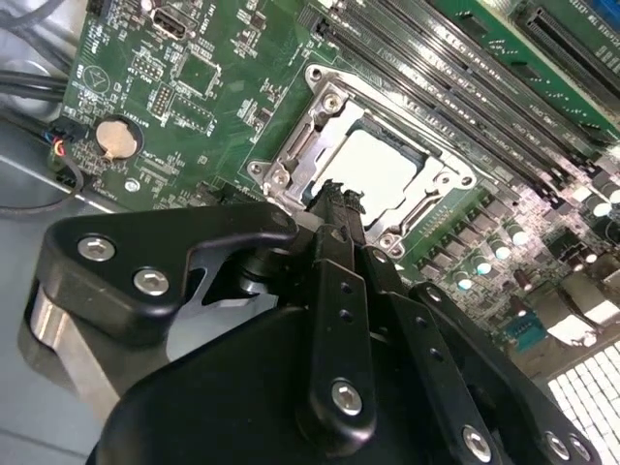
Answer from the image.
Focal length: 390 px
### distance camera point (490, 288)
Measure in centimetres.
The camera is 23.8 cm from point (490, 288).

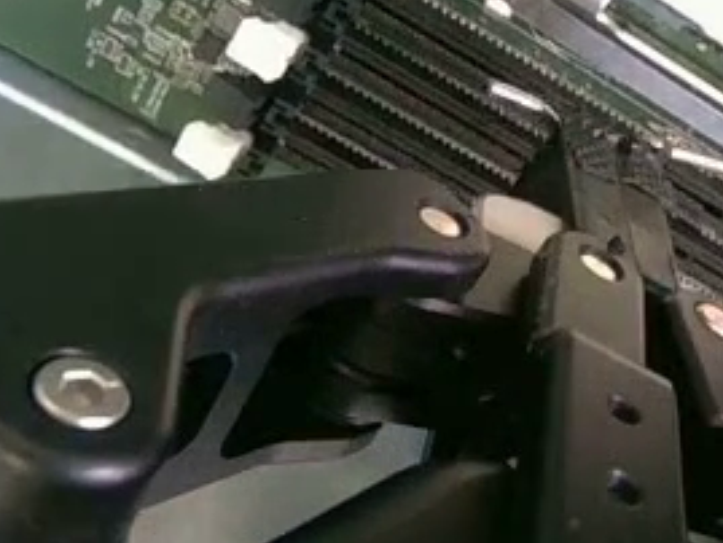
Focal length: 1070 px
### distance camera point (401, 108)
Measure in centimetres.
The camera is 17.5 cm from point (401, 108).

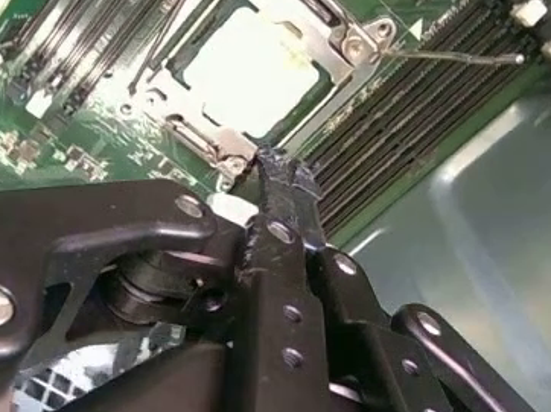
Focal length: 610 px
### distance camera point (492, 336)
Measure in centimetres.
The camera is 19.7 cm from point (492, 336).

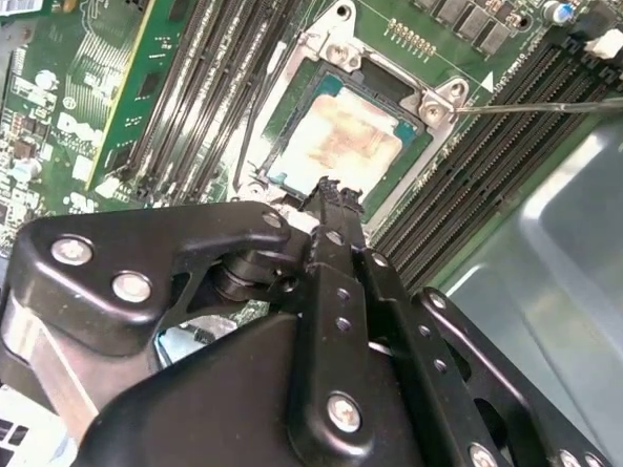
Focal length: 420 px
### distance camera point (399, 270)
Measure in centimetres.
The camera is 22.0 cm from point (399, 270).

